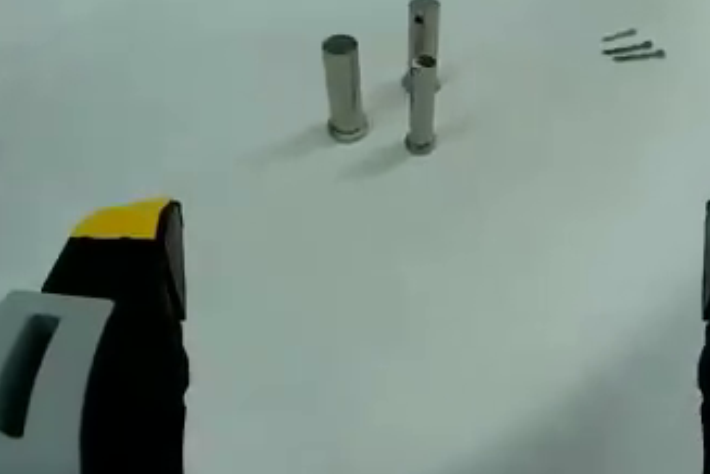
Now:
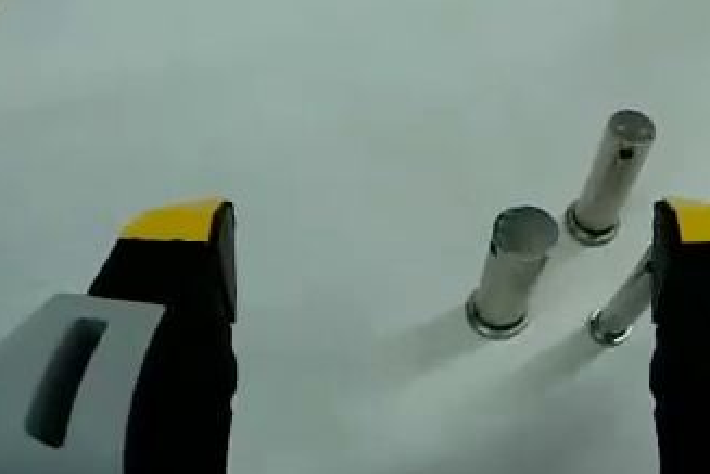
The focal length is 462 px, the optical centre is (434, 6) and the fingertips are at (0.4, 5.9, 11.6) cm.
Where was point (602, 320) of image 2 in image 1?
[409, 134]
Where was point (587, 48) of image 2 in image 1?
out of view
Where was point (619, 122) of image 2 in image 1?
[416, 2]
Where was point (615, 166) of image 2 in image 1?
[414, 31]
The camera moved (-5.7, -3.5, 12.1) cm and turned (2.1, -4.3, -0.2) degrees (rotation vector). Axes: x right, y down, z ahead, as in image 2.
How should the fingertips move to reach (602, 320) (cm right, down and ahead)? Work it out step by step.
Match in image 1: (409, 134)
Lens distortion: too large to triangulate
Depth by eye ≈ 13.6 cm
Right of the camera ≈ 6.3 cm
Down from the camera ≈ 11.8 cm
Offset = (right, down, depth) - fingertips = (6.3, 11.8, 13.6) - (0.4, 5.9, 11.6) = (5.9, 5.9, 2.0) cm
Between the fingers? no
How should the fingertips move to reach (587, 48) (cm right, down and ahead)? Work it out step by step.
Match in image 1: out of view, so can't triangulate
Depth by eye ≈ 31.1 cm
Right of the camera ≈ 10.7 cm
Down from the camera ≈ 2.9 cm
Offset = (right, down, depth) - fingertips = (10.7, 2.9, 31.1) - (0.4, 5.9, 11.6) = (10.3, -3.0, 19.5) cm
Between the fingers? no
